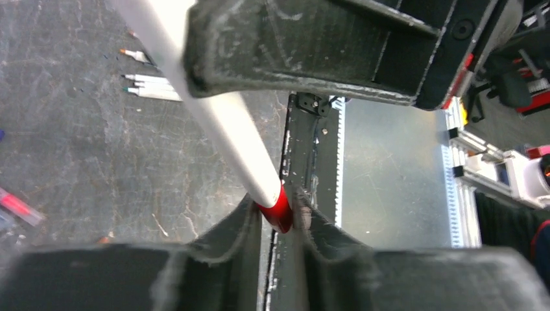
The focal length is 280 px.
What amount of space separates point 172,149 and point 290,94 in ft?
0.793

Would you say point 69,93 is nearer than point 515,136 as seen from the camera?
Yes

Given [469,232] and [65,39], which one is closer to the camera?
[65,39]

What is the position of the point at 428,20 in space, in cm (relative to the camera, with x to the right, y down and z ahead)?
(4.8, -4.4, 8.9)

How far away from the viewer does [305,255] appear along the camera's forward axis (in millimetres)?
71

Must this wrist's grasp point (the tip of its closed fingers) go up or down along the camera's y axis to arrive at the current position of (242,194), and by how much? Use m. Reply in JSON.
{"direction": "down", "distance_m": 0.038}

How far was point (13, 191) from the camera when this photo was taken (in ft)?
0.952

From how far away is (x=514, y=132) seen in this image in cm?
251.7

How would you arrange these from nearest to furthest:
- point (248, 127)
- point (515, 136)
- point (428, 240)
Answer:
point (248, 127) < point (428, 240) < point (515, 136)

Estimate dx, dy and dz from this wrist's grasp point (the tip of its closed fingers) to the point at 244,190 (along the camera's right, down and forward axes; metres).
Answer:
(-0.050, 0.033, 0.272)

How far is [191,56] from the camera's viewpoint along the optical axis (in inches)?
2.03

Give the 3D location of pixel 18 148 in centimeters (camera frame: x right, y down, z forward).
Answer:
(-28.3, -0.9, 30.1)

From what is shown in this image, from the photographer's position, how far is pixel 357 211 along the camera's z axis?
1.716 feet

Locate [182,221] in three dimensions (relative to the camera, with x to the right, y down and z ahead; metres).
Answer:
(-0.127, 0.085, 0.366)

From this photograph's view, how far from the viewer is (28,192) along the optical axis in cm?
29.6

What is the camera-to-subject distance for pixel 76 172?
32.2 centimetres

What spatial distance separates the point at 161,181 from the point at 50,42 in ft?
0.714

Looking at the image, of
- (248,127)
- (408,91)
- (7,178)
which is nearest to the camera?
(248,127)

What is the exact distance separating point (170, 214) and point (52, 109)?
184mm

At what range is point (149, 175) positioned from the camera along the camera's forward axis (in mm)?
361

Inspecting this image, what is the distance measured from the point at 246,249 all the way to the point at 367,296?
48 mm

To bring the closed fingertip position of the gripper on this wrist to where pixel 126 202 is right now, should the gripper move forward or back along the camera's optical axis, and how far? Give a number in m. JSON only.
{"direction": "forward", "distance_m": 0.190}

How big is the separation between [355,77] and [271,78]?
0.039 metres

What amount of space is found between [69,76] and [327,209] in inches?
16.59

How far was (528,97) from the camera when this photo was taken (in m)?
2.092

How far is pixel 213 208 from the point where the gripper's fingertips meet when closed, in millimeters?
264

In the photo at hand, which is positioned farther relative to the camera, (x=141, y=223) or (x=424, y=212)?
(x=424, y=212)
